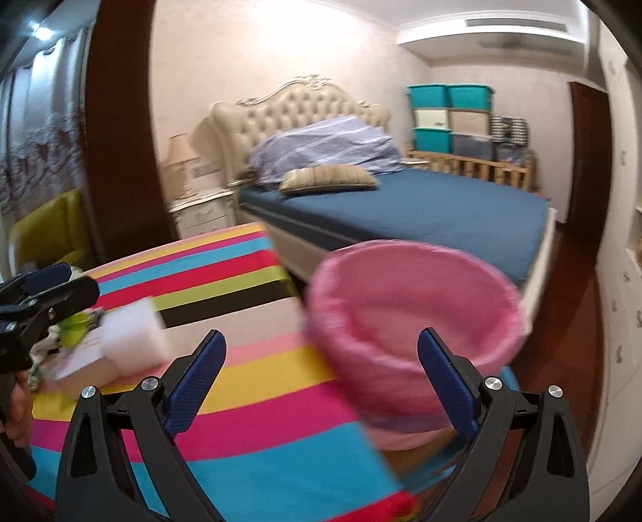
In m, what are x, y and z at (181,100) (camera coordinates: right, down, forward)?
(-1.155, -1.351, 1.440)

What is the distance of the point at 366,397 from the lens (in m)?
0.184

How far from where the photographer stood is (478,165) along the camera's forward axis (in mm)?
2402

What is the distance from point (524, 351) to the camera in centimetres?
89.8

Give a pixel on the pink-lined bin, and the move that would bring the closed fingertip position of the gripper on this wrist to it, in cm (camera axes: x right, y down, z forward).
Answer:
(413, 321), offset (14.0, 5.1, 23.5)

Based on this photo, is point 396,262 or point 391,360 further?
point 396,262

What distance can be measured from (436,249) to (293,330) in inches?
8.88

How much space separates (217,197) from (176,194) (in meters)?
0.379

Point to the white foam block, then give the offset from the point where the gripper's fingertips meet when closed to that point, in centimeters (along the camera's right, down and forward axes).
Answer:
[133, 333], offset (-17.7, 2.6, 4.3)

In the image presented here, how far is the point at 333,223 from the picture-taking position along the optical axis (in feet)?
3.340

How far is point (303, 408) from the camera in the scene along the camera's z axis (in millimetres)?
167

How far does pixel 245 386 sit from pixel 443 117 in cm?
348.4

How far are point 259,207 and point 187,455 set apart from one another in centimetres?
160.7

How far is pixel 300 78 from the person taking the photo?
187.6 centimetres

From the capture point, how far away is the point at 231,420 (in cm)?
15.6

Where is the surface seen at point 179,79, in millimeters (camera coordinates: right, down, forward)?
(-1190, -1538, 1348)

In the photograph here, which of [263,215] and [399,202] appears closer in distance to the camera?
[399,202]

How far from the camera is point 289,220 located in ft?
4.280

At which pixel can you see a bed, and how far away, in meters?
[421, 212], 0.946 meters

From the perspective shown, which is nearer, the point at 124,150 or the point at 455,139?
the point at 124,150
